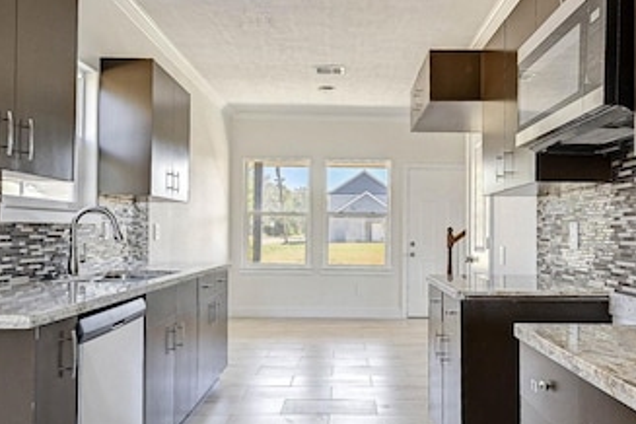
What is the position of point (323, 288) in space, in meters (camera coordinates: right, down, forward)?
(0.08, 0.97, 9.86)

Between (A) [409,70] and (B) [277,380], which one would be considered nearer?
(B) [277,380]

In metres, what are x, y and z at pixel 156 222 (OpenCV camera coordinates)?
(-1.23, 0.09, 6.32)

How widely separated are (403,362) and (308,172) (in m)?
4.03

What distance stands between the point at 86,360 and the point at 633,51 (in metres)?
1.88

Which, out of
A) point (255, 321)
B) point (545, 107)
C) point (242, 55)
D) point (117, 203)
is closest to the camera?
point (545, 107)

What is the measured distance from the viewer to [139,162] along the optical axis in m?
5.21

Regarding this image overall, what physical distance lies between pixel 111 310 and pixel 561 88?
1736 mm

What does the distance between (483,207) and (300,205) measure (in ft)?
11.7

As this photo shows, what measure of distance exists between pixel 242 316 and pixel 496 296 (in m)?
7.23

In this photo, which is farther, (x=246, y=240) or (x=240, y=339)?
(x=246, y=240)

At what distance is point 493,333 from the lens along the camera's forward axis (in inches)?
114

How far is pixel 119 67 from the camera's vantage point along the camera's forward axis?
5.30 m

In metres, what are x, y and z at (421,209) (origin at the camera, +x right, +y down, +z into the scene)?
(1.31, -0.04, 9.86)

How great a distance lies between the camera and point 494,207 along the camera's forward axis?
17.8 ft

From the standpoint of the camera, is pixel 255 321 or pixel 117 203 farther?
pixel 255 321

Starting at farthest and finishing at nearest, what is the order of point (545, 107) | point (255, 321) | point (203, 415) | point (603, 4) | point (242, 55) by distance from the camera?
point (255, 321) → point (242, 55) → point (203, 415) → point (545, 107) → point (603, 4)

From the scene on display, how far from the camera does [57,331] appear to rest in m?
2.35

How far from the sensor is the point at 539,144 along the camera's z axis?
8.55 ft

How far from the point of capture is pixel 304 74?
751 centimetres

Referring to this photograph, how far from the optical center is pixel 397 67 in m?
6.96

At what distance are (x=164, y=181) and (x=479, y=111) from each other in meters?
2.26

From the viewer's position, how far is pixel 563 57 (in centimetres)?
214
